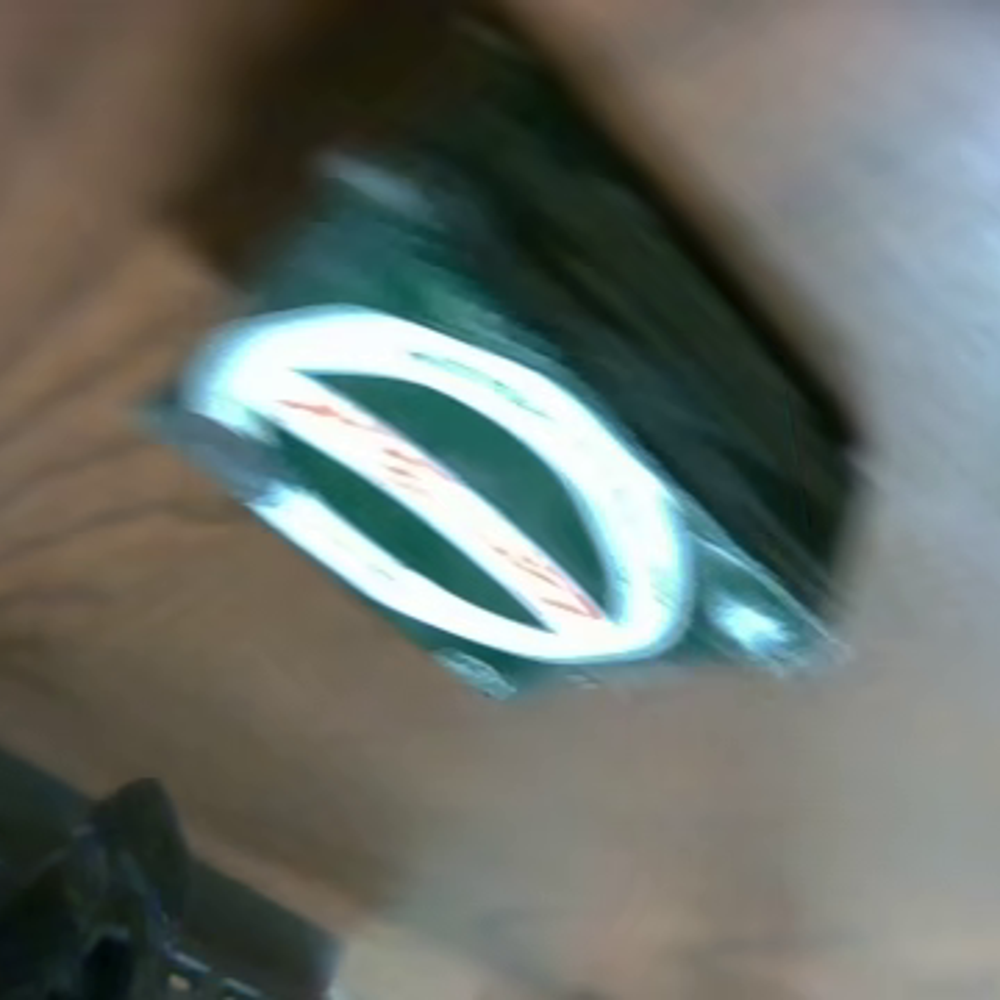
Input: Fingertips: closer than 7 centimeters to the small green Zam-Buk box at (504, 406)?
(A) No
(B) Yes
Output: (B)
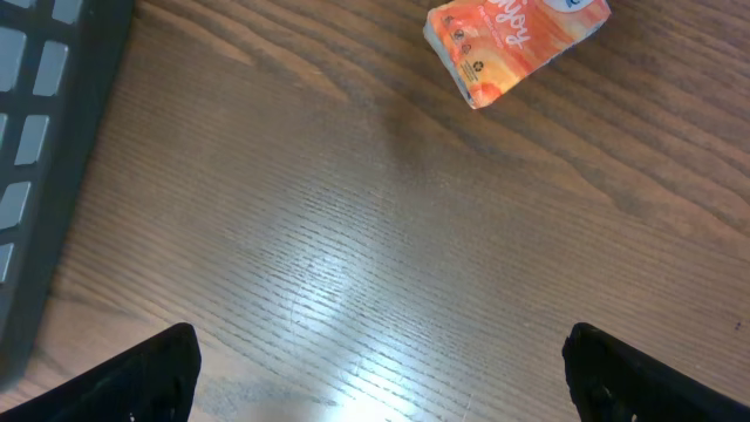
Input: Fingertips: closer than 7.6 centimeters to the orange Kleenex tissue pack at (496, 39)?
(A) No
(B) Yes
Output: (A)
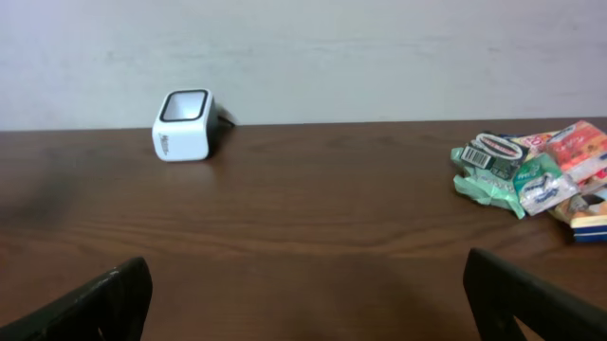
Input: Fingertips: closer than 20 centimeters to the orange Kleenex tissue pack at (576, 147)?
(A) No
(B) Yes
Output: (A)
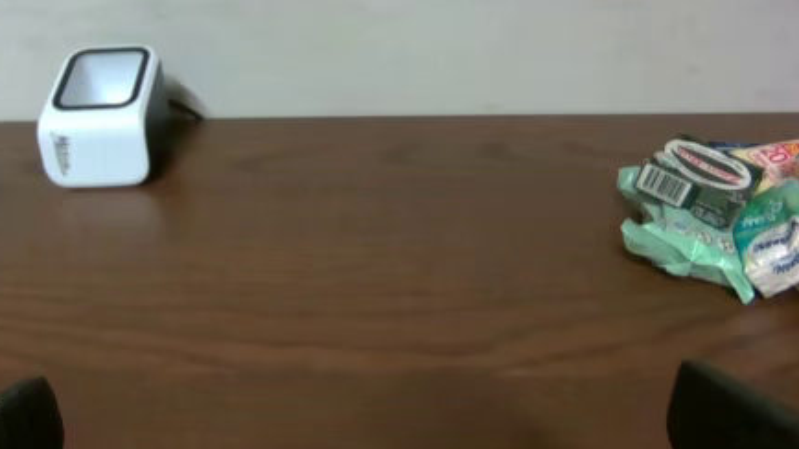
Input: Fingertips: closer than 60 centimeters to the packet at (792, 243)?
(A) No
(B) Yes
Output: (B)
